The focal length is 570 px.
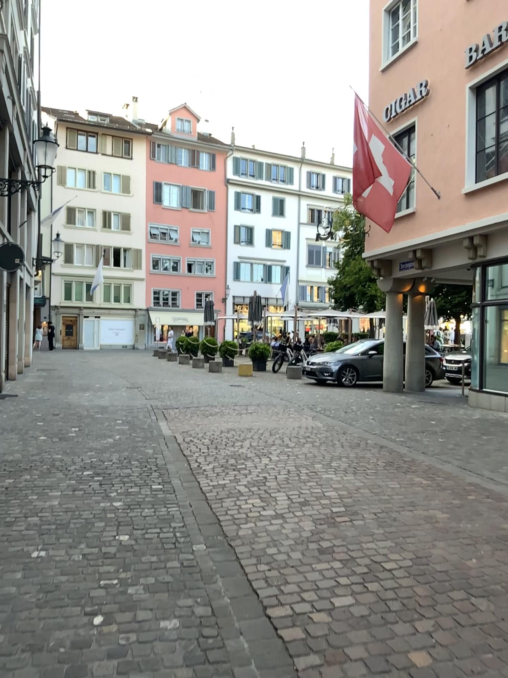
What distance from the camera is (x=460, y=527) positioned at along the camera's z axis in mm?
4082

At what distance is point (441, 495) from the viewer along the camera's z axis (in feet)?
15.9

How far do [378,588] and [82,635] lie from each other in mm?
1552

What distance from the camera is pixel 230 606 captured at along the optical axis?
115 inches

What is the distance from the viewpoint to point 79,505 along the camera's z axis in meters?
4.42

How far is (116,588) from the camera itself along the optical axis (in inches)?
122

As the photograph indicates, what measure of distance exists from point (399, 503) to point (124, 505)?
222cm

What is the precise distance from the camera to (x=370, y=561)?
3461 millimetres

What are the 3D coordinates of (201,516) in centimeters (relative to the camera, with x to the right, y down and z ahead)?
(-40, 142, 435)

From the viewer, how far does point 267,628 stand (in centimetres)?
270

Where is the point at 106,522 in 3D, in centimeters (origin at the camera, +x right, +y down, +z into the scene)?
(-108, 140, 416)

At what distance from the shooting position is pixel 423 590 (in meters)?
3.06

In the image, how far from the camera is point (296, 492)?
4879 mm

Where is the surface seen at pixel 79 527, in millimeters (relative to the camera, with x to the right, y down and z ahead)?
(-1234, 1388, 4023)

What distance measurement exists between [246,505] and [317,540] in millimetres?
894
